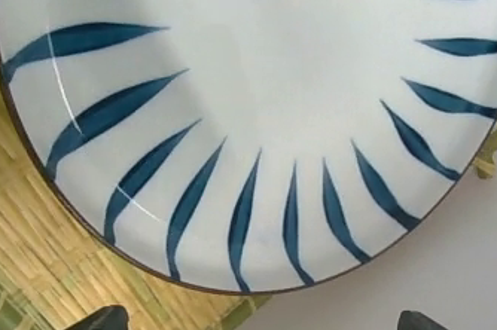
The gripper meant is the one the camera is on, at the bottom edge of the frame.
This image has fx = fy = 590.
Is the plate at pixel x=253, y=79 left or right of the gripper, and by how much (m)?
The sideways correction needed to align the end effector with the plate at pixel x=253, y=79 is 0.004 metres to the left.
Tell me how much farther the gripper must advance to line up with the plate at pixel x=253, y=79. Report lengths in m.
The forward distance from the fingertips along the tool axis to the plate at pixel x=253, y=79 is 0.097 metres.
